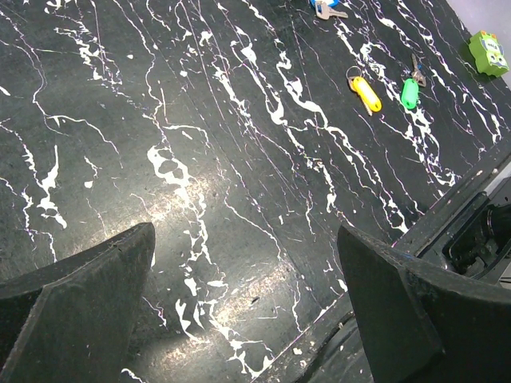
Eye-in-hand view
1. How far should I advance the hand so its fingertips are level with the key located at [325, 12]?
Estimated 34.9 cm.
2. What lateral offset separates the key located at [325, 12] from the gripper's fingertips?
Something like 9.7 cm to the right.
